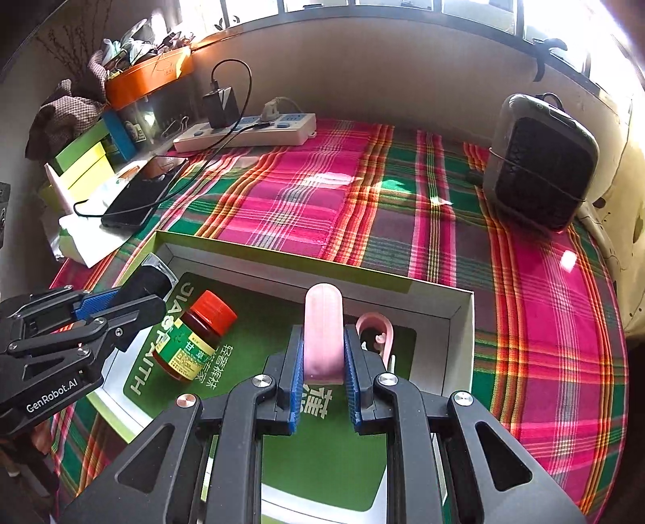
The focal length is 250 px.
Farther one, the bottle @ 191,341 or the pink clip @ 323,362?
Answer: The bottle
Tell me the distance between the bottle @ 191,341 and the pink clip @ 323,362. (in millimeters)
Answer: Roughly 77 millimeters
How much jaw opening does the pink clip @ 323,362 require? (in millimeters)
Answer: Roughly 17 millimeters
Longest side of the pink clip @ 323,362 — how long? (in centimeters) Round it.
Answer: Roughly 5 centimeters
